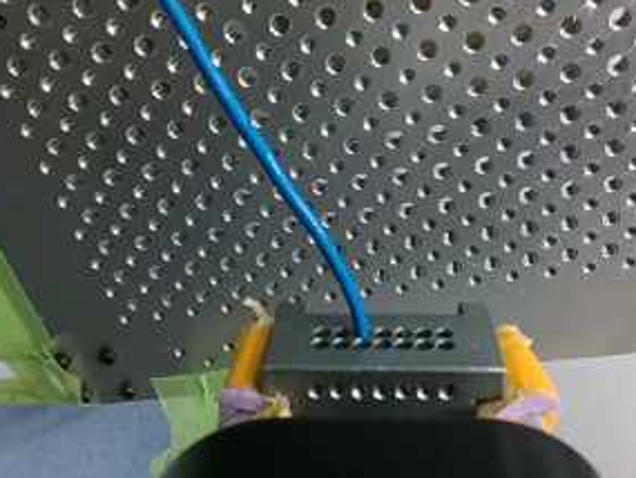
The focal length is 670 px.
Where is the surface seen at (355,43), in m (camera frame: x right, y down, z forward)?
(0.017, -0.085, 0.292)

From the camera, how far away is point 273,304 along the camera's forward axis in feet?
1.256

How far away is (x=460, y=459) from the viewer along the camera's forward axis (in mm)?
78

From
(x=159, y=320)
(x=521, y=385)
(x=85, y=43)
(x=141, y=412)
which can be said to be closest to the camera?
(x=521, y=385)

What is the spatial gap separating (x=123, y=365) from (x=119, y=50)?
0.201 metres

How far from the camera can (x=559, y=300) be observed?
1.184ft

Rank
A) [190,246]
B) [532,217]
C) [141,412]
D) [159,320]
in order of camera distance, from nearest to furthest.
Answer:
[532,217] < [190,246] < [159,320] < [141,412]

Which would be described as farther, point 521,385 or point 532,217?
point 532,217

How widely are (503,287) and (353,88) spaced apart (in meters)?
0.139

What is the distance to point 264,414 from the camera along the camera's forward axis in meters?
0.114

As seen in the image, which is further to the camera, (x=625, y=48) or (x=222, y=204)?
(x=222, y=204)

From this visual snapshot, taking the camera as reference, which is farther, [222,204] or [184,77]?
[222,204]

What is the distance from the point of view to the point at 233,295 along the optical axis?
0.381 m

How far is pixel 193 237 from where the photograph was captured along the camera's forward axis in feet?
1.181

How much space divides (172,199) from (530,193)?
18.0cm

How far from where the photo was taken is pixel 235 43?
29.7 centimetres

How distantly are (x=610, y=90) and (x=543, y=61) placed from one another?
34mm

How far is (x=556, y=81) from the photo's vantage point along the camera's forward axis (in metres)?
0.290

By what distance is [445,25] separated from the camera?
28.4cm

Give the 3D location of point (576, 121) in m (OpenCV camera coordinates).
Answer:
(0.118, -0.054, 0.300)

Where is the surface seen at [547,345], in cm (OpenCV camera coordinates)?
(13.3, 6.2, 38.0)

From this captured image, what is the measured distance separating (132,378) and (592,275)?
281 millimetres

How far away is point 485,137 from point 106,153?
0.182 meters
